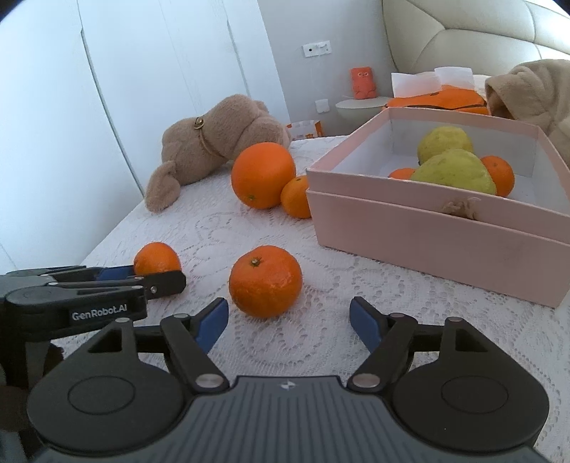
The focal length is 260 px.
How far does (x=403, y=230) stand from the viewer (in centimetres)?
15.5

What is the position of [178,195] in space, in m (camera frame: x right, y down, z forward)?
(-0.165, -0.066, 0.376)

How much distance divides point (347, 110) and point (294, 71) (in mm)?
512

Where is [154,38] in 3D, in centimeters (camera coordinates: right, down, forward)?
(-43.3, -65.7, 59.9)

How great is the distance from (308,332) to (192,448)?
0.126 m

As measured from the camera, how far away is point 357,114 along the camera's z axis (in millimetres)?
1243

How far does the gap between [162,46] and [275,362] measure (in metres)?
0.965

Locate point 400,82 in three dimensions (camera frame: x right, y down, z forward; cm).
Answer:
(15.9, -21.9, 29.9)

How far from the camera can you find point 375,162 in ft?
0.896

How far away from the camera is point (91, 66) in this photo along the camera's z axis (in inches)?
17.05

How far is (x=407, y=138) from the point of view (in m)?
0.294

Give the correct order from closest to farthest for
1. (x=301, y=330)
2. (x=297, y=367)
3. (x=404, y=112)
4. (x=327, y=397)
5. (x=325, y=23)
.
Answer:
1. (x=327, y=397)
2. (x=297, y=367)
3. (x=301, y=330)
4. (x=404, y=112)
5. (x=325, y=23)

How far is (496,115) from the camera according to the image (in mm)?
225

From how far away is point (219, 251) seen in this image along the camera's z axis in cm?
24.6

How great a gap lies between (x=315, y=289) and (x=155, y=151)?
2.383 ft

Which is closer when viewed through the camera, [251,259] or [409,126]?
[251,259]

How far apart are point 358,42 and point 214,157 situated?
141.1cm

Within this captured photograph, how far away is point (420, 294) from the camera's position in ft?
0.505

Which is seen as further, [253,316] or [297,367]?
[253,316]

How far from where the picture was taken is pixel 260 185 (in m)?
0.257

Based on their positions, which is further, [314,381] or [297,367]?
[297,367]

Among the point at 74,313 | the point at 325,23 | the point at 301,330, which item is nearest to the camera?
the point at 74,313

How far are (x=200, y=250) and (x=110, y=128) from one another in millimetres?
563
